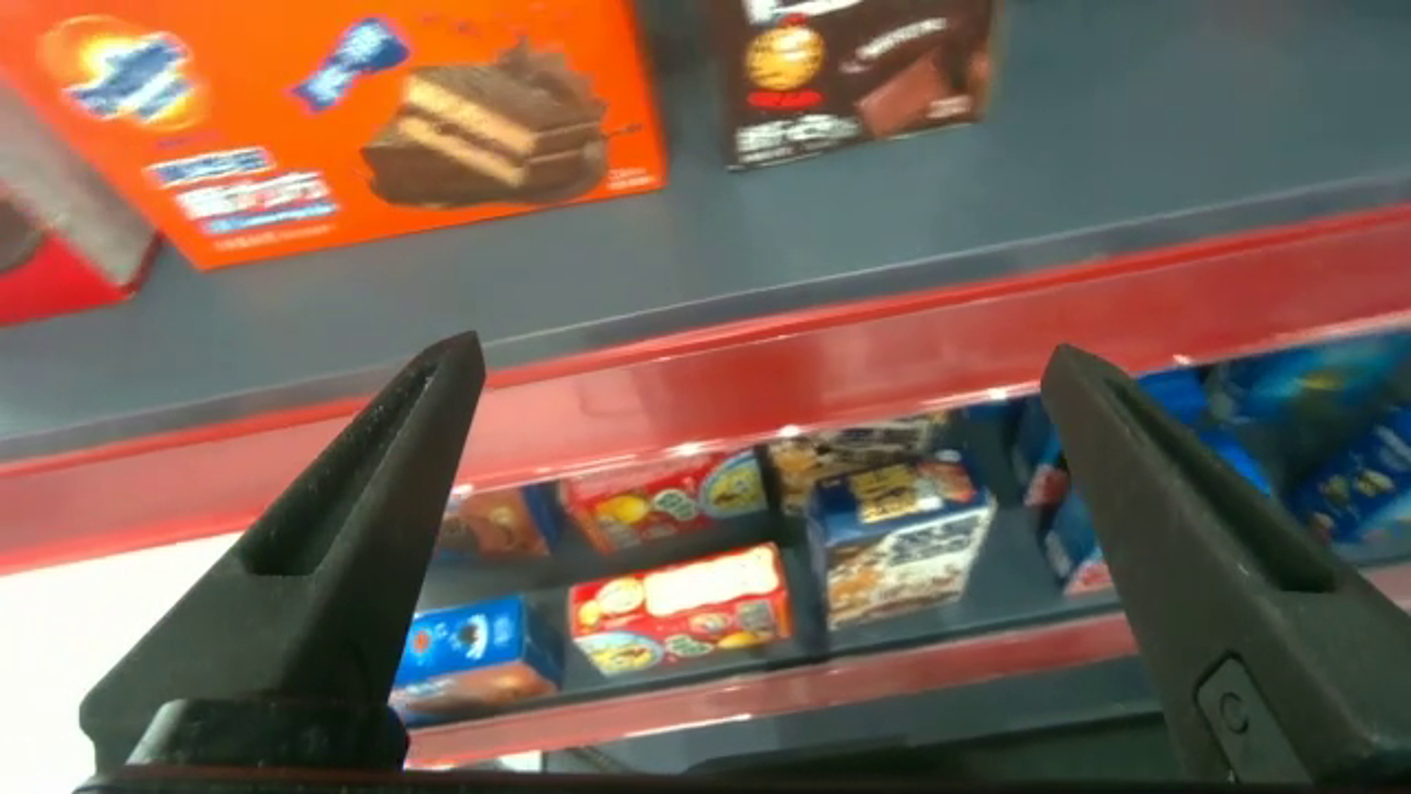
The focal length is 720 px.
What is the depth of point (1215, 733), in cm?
8.1
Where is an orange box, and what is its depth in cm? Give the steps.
Pixel: (353, 111)
Edge pixels: (60, 134), (660, 134)
Span in pixels = 660 - 60 = 600 px
Actual span ≈ 18.3 cm
Depth = focal length * actual span / span in pixels = 720 * 18.3 / 600 = 22.0 cm
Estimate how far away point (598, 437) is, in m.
0.23
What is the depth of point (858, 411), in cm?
23.2
